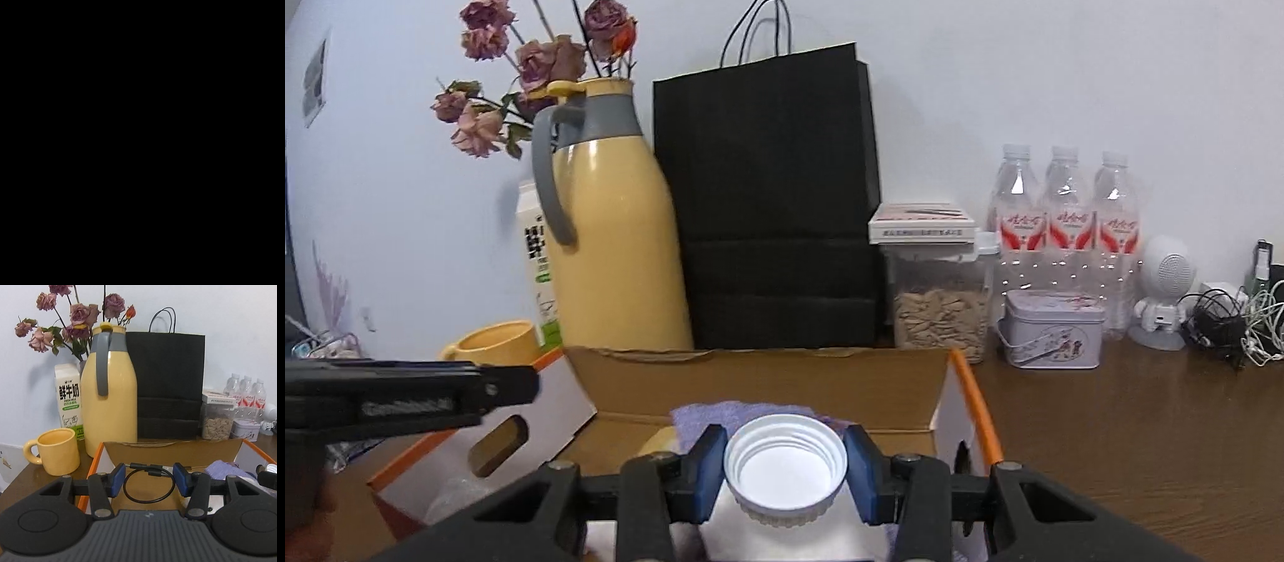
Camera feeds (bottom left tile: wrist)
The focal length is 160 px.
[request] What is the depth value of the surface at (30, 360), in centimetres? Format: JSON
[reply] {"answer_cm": 54.7}
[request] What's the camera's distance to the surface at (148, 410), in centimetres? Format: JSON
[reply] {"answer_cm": 47.4}
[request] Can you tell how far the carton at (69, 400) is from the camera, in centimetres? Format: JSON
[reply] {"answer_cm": 41.9}
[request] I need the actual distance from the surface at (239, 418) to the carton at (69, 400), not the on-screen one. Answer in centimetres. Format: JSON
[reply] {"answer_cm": 57.6}
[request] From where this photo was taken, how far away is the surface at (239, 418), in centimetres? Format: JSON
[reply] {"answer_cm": 50.3}
